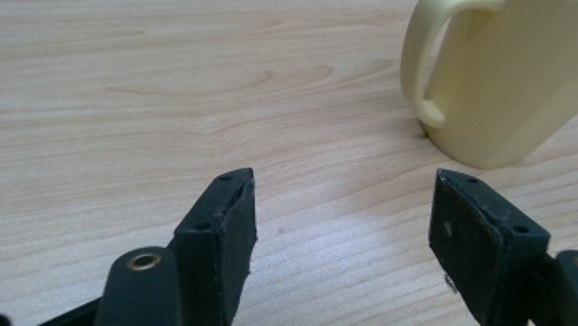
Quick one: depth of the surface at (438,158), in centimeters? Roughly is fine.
21cm
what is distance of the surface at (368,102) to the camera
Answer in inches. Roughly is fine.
9in
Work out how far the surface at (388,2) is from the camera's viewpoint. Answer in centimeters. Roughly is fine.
33cm
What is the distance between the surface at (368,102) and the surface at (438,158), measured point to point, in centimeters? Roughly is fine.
6cm
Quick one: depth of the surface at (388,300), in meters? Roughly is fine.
0.15m
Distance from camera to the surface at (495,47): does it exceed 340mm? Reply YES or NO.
NO
